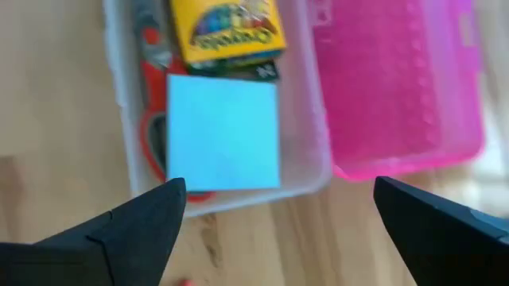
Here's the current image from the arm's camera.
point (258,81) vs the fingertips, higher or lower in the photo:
Higher.
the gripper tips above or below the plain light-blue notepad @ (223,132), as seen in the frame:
Below.
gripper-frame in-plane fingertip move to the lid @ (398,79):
Right: 11.9 centimetres, then up: 2.7 centimetres.
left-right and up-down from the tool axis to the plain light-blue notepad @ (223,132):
Left: 3.4 centimetres, then up: 0.2 centimetres.
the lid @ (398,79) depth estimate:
24.2 centimetres.
